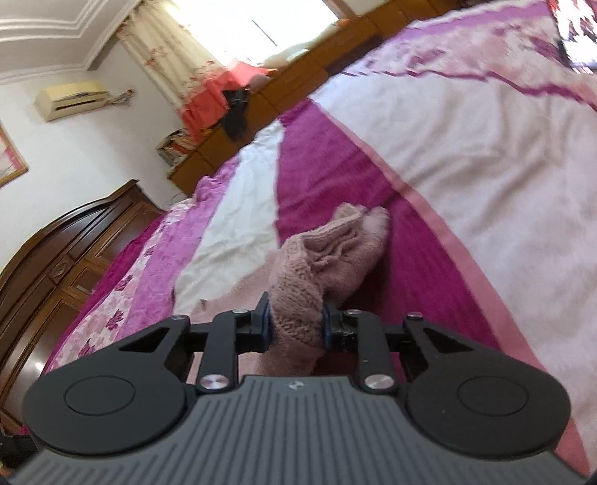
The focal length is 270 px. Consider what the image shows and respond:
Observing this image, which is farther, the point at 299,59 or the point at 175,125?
the point at 175,125

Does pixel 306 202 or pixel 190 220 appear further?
pixel 190 220

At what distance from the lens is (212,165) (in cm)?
244.2

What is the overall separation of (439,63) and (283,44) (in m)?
2.480

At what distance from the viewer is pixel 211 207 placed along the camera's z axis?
992mm

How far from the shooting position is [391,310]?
18.1 cm

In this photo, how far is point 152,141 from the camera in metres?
2.577

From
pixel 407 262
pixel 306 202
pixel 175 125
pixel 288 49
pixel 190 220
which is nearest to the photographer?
pixel 407 262

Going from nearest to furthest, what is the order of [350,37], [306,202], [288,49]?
[306,202], [350,37], [288,49]

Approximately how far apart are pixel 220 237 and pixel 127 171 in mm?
2001

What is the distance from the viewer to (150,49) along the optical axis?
204.1 centimetres

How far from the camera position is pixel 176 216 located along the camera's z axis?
4.425 ft

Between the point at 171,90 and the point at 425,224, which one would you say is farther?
the point at 171,90

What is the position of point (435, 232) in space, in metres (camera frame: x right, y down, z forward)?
(0.109, 0.000, 0.202)

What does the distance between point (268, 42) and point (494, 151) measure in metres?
2.851

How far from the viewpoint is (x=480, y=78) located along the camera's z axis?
0.290 meters

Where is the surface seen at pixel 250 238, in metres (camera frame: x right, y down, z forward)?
(-0.083, 0.010, 0.488)

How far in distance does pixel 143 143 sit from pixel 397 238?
2.917 m

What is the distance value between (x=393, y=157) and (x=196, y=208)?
1.133 meters

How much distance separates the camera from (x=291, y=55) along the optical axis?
2133 millimetres

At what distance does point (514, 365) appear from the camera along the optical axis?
0.049 m

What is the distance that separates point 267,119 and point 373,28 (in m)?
1.238

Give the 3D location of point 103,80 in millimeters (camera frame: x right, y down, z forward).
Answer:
(-2223, -1749, 2252)
